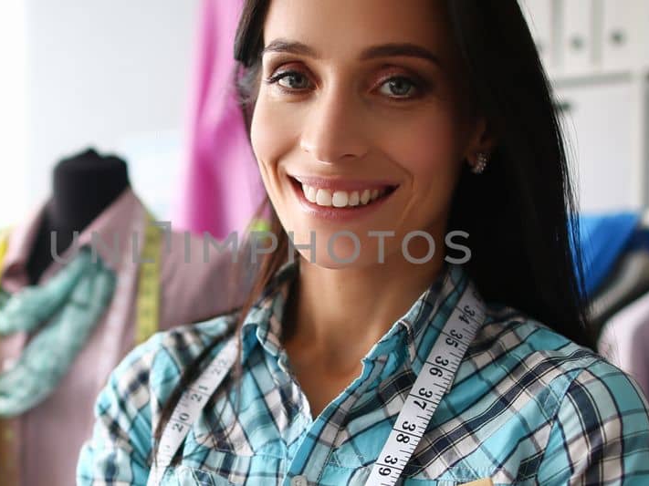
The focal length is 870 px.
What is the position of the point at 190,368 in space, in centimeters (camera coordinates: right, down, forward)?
(-11, 10, 69)

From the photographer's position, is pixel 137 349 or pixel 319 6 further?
pixel 137 349

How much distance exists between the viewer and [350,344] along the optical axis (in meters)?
0.69

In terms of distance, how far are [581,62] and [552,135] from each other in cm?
135

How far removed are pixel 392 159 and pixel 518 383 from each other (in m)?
0.18

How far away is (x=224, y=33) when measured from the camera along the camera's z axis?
1538 millimetres

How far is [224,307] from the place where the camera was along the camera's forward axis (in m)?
1.09

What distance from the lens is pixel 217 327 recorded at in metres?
0.74

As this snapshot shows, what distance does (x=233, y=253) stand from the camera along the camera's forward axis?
3.52 feet

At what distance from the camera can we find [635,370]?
4.29 ft

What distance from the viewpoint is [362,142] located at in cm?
60

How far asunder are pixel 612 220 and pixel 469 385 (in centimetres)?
96

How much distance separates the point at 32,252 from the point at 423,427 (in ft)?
2.05

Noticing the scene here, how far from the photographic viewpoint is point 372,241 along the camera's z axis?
2.05 ft

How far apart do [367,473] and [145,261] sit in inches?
20.8

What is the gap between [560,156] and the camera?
646 millimetres

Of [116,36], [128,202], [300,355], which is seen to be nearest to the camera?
[300,355]

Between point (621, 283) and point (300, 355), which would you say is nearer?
point (300, 355)

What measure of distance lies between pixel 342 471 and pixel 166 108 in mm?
1272

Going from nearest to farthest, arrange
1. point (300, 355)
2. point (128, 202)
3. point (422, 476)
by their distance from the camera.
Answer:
point (422, 476) → point (300, 355) → point (128, 202)

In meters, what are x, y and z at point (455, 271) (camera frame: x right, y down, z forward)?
(0.10, 0.02, 0.68)

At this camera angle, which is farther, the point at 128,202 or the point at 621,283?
the point at 621,283

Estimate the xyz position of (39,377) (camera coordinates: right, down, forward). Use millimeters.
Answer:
(-323, 153, 966)
